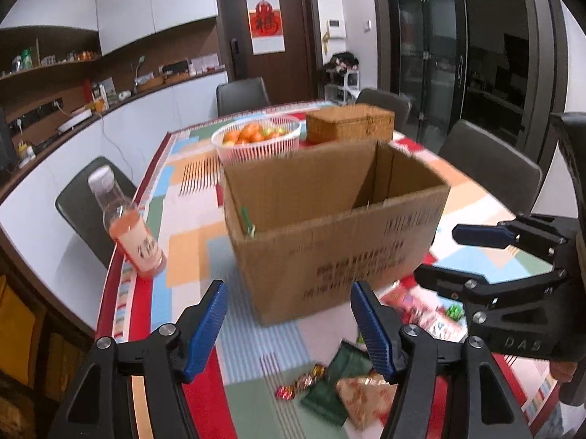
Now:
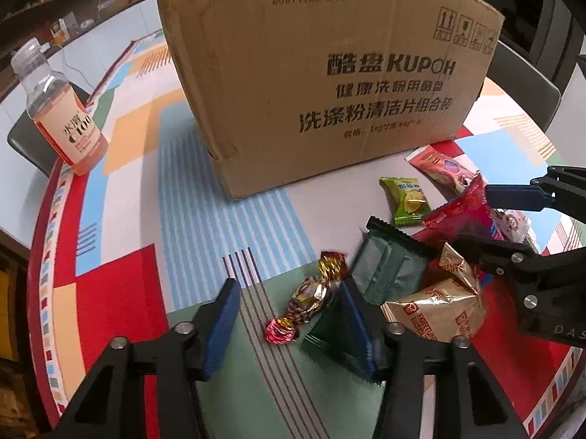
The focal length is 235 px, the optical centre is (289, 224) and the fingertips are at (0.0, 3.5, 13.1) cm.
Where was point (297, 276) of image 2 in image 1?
[299, 371]
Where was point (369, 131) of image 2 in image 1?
[345, 290]
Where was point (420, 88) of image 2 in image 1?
[377, 262]
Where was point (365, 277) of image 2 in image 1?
[336, 373]
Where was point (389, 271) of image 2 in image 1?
[350, 369]
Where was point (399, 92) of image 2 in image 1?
[363, 269]
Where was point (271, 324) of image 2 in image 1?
[282, 388]
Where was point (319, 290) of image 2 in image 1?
[309, 377]
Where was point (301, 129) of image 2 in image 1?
[304, 298]
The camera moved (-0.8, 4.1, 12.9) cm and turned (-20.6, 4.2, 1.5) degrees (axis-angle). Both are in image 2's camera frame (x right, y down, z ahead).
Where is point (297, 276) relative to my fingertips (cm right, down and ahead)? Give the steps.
In image 1: (299, 371)
Lens distortion: too large to triangulate
Depth by eye: about 14.2 cm
Right of the camera = (x - centre x) * depth / focal length = (297 - 289) * 14.2 / 235 = 0.5 cm
Down from the camera = (y - centre y) * depth / focal length = (276 - 224) * 14.2 / 235 = 3.1 cm
Offset = (right, down, depth) - fingertips = (0.5, 3.1, 14.2) - (0.0, 3.5, 13.1) = (0.5, -0.4, 1.1) cm
Is that point where the fingertips would close? maybe
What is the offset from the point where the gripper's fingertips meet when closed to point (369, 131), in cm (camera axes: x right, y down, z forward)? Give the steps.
In image 1: (345, 290)
Lens distortion: too large to triangulate
Depth by eye: about 14.5 cm
Right of the camera: about 5.5 cm
Down from the camera: about -6.3 cm
Offset = (right, down, depth) - fingertips = (5.5, -6.3, 14.5) - (0.0, 3.5, 13.1) = (5.5, -9.8, 1.4) cm
Is that point where the fingertips would close? no
